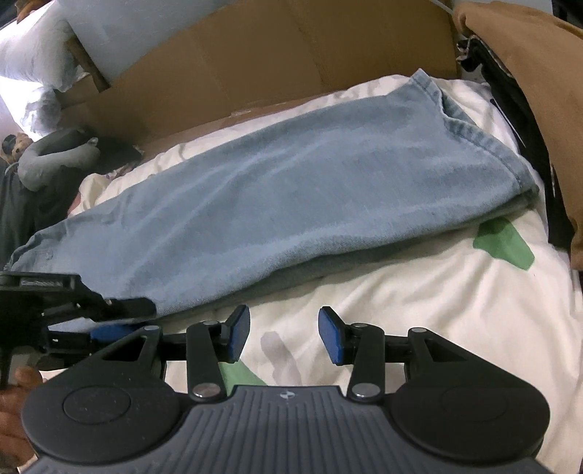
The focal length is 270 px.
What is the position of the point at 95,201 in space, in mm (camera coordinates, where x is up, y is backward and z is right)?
(104, -455, -413)

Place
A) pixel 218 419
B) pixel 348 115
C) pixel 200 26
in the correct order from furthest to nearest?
1. pixel 200 26
2. pixel 348 115
3. pixel 218 419

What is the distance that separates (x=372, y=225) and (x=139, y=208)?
0.316m

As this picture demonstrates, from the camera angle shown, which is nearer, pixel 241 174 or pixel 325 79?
pixel 241 174

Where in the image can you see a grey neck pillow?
(51, 160)

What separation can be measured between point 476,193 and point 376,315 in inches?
4.59

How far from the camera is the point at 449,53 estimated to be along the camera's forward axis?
25.0cm

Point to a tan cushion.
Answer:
[539, 84]

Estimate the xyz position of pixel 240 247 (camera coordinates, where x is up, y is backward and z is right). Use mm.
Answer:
(4, -237, -45)

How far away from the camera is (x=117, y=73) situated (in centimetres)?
45.7

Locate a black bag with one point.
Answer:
[517, 109]

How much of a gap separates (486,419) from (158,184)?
1.336 feet

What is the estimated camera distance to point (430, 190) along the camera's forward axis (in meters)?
0.189

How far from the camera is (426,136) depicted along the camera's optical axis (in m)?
0.224

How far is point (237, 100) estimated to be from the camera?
454 millimetres

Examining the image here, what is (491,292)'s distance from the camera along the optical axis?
14.7 centimetres

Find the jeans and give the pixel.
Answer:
(291,204)

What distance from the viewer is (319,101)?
35.2cm

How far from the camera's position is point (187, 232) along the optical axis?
26.5 centimetres

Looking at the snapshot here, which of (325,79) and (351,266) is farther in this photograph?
(325,79)

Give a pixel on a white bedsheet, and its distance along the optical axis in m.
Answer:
(437, 310), 0.155 m

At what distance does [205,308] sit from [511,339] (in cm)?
23.3
